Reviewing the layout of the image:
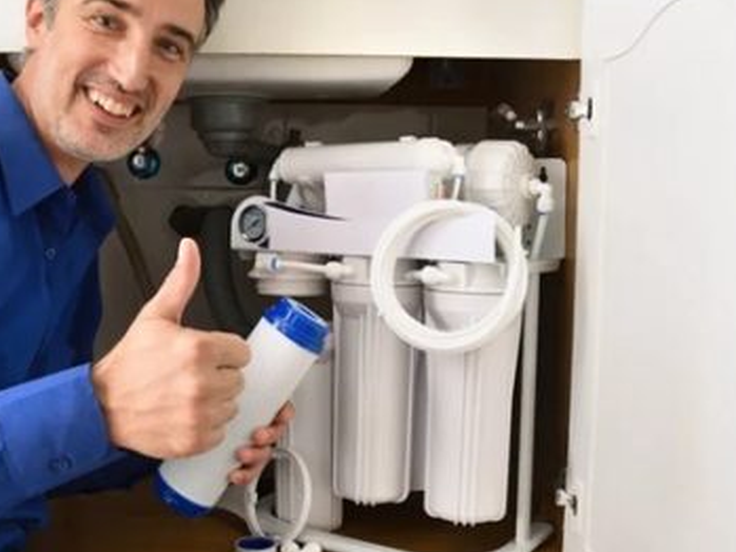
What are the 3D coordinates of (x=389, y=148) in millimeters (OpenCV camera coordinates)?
(23, -140, 1136)

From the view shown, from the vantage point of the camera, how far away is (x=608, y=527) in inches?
42.9

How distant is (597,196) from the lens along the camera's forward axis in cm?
110

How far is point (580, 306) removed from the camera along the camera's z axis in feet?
3.74

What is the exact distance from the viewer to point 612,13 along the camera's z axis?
41.6 inches

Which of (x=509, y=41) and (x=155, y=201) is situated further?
(x=155, y=201)

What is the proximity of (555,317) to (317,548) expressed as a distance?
411mm

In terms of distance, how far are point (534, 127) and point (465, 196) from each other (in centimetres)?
18

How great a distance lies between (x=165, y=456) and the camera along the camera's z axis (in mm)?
765

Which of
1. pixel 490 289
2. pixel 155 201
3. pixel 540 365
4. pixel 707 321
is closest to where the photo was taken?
pixel 707 321

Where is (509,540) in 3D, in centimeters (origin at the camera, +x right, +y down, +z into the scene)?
(17, 32, 128)

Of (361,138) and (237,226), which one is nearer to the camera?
(237,226)

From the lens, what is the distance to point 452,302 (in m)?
1.11

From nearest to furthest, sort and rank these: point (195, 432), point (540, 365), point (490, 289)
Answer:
point (195, 432), point (490, 289), point (540, 365)

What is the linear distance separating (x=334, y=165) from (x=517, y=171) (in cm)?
21

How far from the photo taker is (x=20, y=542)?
1021 mm

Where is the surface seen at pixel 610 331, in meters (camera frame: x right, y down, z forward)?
(0.25, 0.06, 1.07)

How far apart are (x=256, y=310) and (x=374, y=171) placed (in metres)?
0.44

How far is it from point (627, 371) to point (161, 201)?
0.84 metres

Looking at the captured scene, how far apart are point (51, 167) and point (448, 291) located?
0.43 meters

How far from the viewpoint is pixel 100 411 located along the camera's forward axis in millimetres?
739

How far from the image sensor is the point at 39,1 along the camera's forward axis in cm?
99

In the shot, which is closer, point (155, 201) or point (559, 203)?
point (559, 203)
